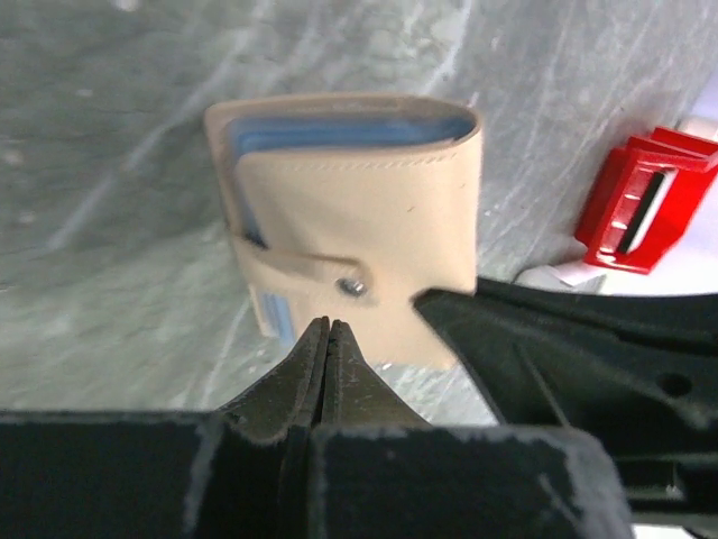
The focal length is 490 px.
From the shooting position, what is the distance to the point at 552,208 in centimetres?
42.1

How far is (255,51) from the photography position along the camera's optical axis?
0.146 metres

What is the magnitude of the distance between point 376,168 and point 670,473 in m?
0.131

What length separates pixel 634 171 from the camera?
44.2 cm

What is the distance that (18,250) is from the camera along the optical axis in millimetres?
123

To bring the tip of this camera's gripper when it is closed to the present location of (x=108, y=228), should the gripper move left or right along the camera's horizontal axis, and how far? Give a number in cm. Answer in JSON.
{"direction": "left", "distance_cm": 6.4}

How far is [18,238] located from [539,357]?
0.519ft

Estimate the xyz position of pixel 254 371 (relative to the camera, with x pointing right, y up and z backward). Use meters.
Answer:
(-0.048, -0.046, -0.220)

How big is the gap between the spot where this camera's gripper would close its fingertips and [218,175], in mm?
62

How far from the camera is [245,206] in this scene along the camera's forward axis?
0.156 metres

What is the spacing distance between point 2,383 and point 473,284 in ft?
0.485

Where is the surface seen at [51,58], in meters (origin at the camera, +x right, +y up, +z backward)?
(-0.071, 0.048, -0.109)

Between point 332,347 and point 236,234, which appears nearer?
point 332,347

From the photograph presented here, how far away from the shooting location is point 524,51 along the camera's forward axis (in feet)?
0.859

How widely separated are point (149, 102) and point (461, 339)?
0.124 meters

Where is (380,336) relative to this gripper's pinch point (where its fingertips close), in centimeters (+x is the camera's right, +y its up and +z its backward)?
(1.6, -0.7, -3.4)

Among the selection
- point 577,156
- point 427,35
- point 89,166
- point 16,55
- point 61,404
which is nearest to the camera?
point 16,55

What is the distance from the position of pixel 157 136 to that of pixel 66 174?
0.085 feet

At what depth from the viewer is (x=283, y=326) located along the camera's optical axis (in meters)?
0.196

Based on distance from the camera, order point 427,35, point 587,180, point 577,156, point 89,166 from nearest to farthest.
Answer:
point 89,166 < point 427,35 < point 577,156 < point 587,180

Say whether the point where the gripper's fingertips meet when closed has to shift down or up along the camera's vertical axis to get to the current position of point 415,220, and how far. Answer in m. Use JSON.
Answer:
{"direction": "up", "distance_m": 0.032}

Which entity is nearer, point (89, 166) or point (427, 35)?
point (89, 166)

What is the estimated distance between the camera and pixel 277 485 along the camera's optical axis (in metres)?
0.048

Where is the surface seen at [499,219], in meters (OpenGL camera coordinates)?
(0.100, 0.035, -0.347)

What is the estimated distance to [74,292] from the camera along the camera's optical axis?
0.456 ft

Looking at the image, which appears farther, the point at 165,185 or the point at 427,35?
the point at 427,35

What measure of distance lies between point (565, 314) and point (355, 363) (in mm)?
91
